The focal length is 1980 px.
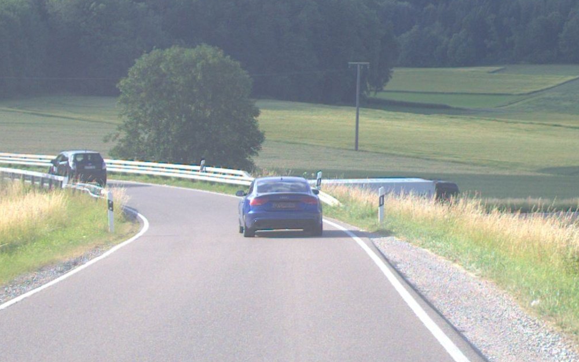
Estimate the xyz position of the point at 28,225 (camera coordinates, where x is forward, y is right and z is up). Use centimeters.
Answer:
(4115, -540, -92)

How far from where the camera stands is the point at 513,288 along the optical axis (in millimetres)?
28276

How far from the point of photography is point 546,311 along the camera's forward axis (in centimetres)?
2370

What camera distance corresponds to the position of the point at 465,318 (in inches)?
898

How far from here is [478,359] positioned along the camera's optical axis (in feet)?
56.6

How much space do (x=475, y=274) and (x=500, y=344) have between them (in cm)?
1242

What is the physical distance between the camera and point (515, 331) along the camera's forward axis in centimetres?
2100

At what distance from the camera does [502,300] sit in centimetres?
2606

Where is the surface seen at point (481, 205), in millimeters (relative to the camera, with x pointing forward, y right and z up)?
(49735, 4818, -624)

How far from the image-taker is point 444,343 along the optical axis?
1875 centimetres

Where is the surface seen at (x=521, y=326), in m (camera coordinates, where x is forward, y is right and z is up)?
(21.67, 2.54, -1.58)

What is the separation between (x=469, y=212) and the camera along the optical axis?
49.3m

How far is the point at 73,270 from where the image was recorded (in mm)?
32675
